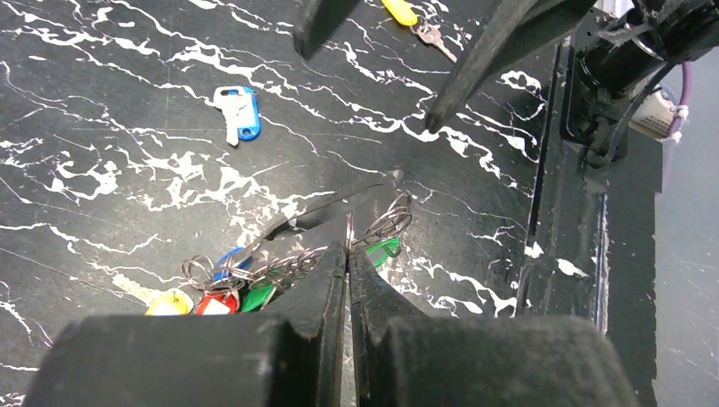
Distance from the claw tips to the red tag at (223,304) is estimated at 12.6 centimetres.
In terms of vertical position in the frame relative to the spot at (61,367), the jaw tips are further up.
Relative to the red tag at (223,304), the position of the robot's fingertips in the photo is higher.
